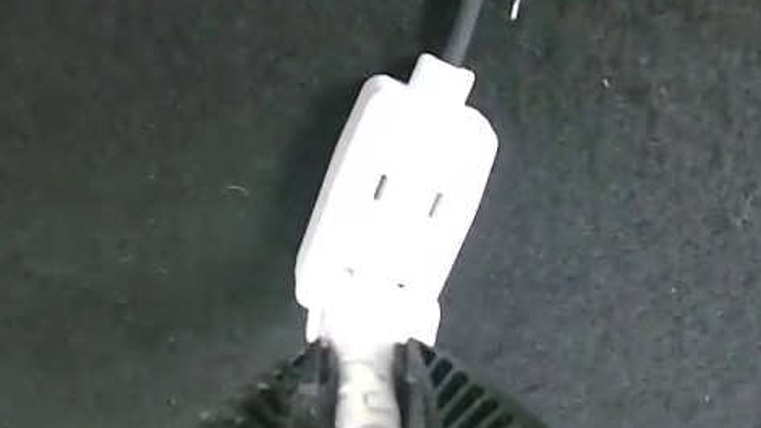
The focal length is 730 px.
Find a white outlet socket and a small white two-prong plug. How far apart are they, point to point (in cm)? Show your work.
White outlet socket: at (397, 196), depth ≈ 14.6 cm
Small white two-prong plug: at (368, 394), depth ≈ 12.5 cm
Difference in the image plane ≈ 3.6 cm
Depth difference = 14.6 − 12.5 = 2.1 cm
Total distance = √(difference in the image plane² + depth difference²) = √(3.6² + 2.1²) = 4.2 cm
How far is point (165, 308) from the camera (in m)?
0.171
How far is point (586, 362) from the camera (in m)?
0.191
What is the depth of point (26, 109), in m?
0.148
